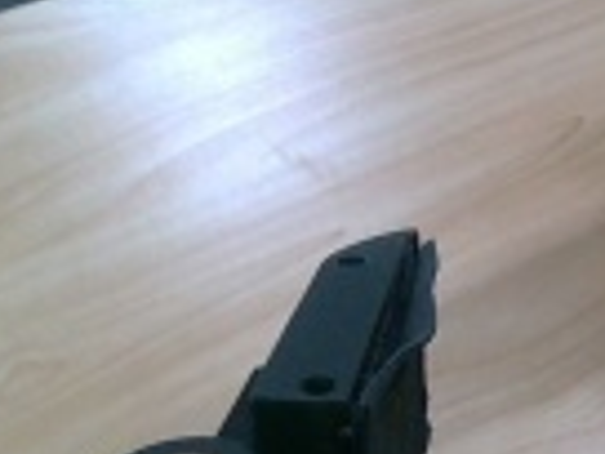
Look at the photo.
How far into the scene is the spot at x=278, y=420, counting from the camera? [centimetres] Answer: Roughly 7.3 cm.
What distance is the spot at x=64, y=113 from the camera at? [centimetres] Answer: Roughly 38.4 cm.
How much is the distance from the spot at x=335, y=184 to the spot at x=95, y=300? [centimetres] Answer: Roughly 8.4 cm.
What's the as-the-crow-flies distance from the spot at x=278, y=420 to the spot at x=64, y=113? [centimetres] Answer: Roughly 32.6 cm.
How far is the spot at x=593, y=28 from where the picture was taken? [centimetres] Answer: Roughly 37.8 cm.
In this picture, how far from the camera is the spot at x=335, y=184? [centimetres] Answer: Roughly 33.6 cm.
